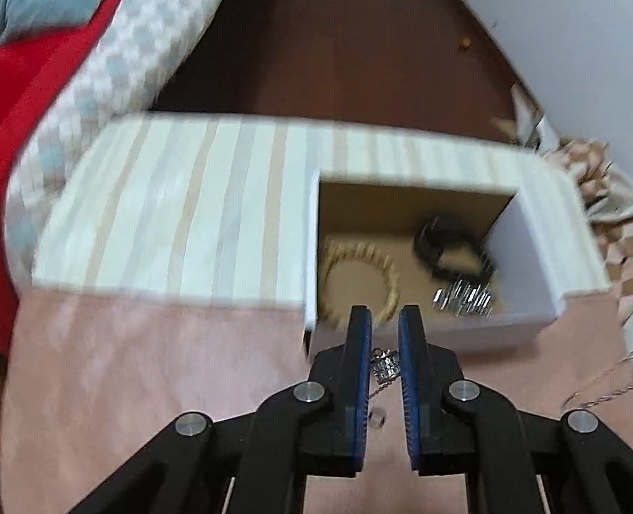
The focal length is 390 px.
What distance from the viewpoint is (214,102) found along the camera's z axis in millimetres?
1103

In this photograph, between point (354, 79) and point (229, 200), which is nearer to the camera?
point (229, 200)

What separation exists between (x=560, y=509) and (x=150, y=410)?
0.892 ft

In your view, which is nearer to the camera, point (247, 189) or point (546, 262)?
point (546, 262)

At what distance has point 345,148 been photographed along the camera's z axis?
1.316 feet

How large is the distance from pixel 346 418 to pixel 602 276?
403mm

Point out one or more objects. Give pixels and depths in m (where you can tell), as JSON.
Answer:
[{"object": "white cardboard box", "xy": [530, 241], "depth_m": 0.275}, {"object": "striped cloth", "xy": [179, 223], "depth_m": 0.335}, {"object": "black watch", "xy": [451, 252], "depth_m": 0.338}, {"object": "small charm", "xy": [387, 368]}, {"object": "gold bead bracelet", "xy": [358, 276]}, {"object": "pink plush cover", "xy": [152, 391], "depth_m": 0.259}]

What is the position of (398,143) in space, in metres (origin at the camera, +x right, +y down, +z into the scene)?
(0.092, -0.128, 0.413)

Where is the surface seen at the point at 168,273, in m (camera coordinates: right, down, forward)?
(-0.126, 0.016, 0.310)

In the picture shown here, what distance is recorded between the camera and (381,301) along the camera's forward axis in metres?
0.311

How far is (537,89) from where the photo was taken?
1.144 m

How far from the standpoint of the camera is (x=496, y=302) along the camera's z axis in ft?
1.026

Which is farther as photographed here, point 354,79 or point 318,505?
point 354,79

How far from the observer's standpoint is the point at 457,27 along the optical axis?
1.607 metres

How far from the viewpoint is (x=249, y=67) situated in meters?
1.221

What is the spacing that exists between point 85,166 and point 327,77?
3.446ft

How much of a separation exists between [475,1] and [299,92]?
1.227 m

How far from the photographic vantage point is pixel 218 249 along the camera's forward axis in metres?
0.325
